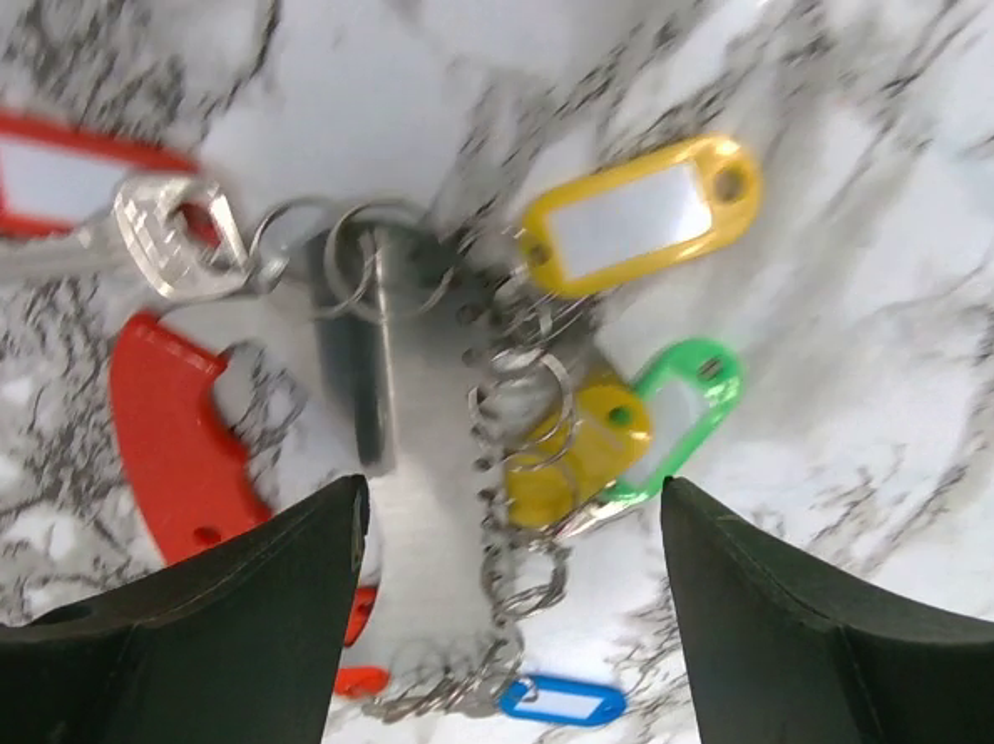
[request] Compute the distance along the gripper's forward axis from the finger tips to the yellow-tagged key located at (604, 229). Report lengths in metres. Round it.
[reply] Roughly 0.03 m ahead of the tips.
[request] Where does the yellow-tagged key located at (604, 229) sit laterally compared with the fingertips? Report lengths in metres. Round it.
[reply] Estimate: 0.02 m right.
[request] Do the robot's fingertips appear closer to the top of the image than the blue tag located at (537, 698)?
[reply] Yes.
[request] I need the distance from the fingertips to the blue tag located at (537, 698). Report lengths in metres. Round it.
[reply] I'd put it at 0.11 m.
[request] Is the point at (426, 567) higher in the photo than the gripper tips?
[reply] No.
